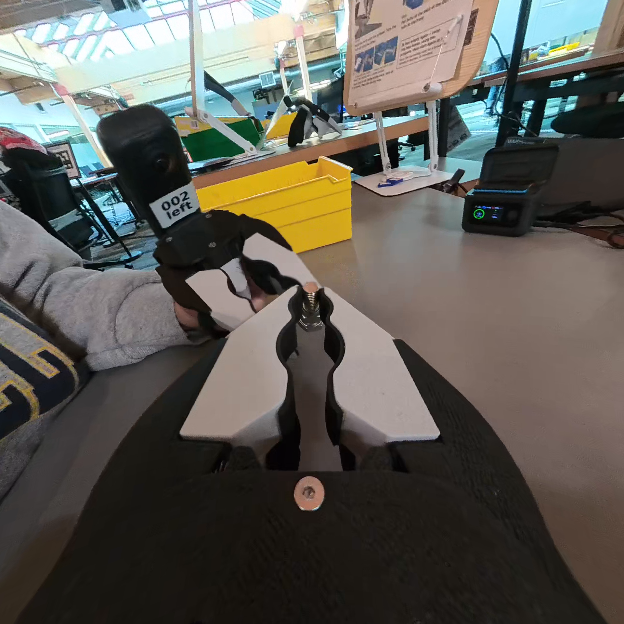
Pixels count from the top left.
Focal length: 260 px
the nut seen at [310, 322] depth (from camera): 148 mm.
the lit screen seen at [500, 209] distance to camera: 319 mm.
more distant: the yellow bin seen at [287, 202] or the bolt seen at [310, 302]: The yellow bin.
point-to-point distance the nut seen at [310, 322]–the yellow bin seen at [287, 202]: 273 mm.
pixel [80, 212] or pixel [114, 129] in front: Pixel [114, 129].
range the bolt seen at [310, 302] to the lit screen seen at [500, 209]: 316 mm.
